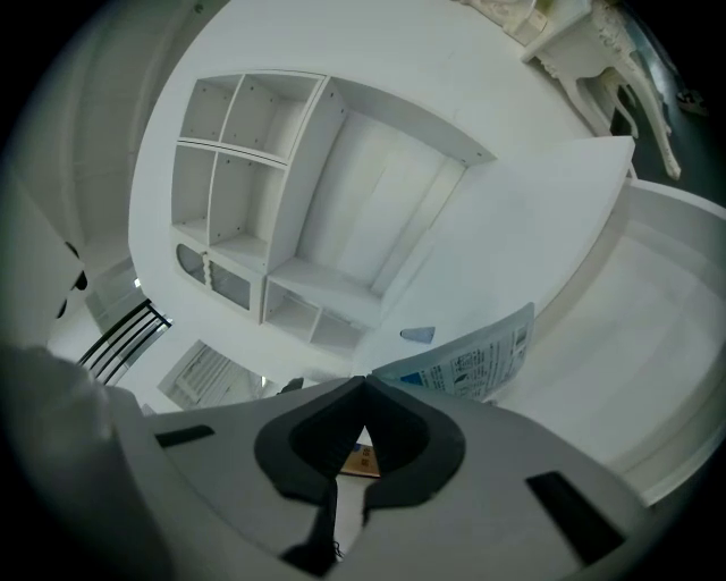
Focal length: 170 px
What's the range from the camera to the spot at (277, 262)? Reply in plain English.
=> From where the picture was taken, the spot at (277, 262) is about 67.1 cm away.
What's the range from the camera to the spot at (313, 210)? Reply in plain English.
=> From where the picture was taken, the spot at (313, 210) is about 71.0 cm away.
What's the range from the camera to the spot at (236, 245)? Reply in plain English.
=> From where the picture was taken, the spot at (236, 245) is about 67.1 cm away.
What's the range from the camera to the spot at (433, 224)? Reply in plain English.
=> From where the picture was taken, the spot at (433, 224) is about 63.0 cm away.
What's the range from the camera to the spot at (424, 202)? Reply in plain English.
=> From where the picture was taken, the spot at (424, 202) is about 61.8 cm away.
What's the range from the camera to the spot at (290, 346)? Reply in plain English.
=> From where the picture was taken, the spot at (290, 346) is about 125.1 cm away.
